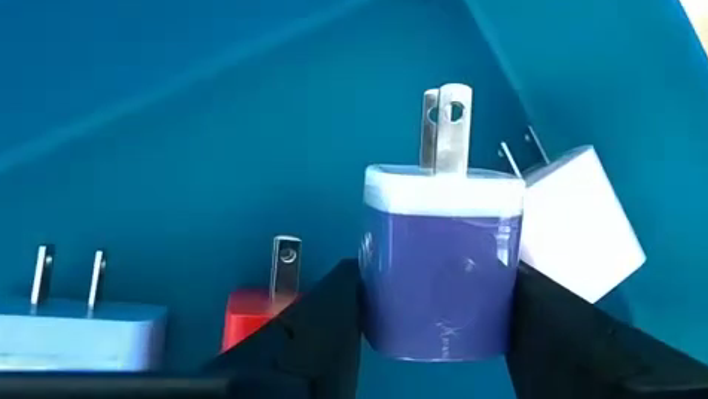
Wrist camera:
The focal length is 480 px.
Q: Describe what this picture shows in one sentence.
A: A black gripper holds a purple and white plug adapter, with light blue, red and white plugs lying on a blue surface behind it.
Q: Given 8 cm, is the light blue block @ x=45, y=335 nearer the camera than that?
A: No
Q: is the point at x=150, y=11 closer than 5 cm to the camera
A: No
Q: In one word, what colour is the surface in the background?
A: Blue
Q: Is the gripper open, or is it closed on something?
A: Closed on a plug
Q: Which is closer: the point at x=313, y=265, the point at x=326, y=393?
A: Comparing the point at x=313, y=265 with the point at x=326, y=393, the nearer to the camera is the point at x=326, y=393.
